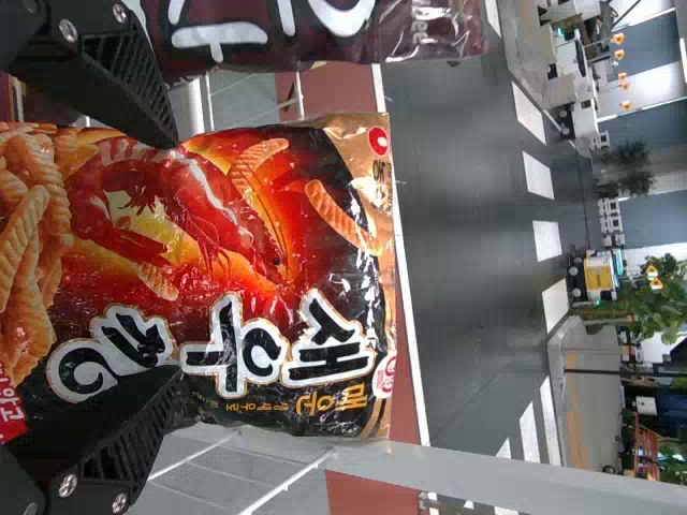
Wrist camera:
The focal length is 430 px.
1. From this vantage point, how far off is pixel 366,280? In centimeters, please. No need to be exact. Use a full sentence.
The camera is separated from pixel 366,280 by 19 centimeters.
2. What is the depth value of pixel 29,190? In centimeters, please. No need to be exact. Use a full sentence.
Pixel 29,190 sits 17 centimeters from the camera.
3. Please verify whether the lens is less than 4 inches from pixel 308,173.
No.
